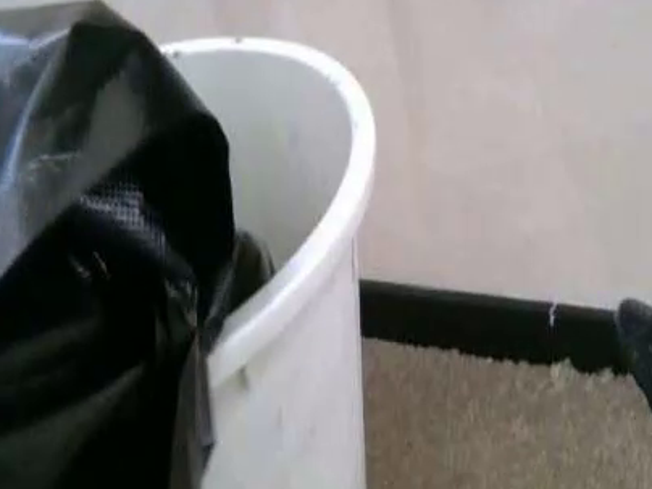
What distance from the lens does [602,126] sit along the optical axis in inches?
15.47

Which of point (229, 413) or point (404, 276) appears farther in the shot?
point (404, 276)

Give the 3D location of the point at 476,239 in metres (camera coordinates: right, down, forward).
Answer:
(0.133, -0.003, 0.468)

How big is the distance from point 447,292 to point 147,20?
0.335m

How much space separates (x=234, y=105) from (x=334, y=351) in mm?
172

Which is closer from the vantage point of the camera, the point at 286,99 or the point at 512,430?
the point at 286,99

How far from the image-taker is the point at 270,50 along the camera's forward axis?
12.63 inches

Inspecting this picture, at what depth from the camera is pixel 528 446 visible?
0.439 m

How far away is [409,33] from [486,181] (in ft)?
0.367

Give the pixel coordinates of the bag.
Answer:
(50, 339)

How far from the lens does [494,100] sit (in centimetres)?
41.3

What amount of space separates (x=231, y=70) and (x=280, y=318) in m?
0.202

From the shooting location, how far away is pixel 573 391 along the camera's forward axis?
0.465 m

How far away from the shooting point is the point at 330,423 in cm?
23.3

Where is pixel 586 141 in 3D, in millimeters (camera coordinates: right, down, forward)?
(196, -58, 401)

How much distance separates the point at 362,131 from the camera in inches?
9.13

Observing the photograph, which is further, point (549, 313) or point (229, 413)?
point (549, 313)

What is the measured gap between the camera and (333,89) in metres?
0.274

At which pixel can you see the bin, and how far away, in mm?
(286, 386), 201 mm
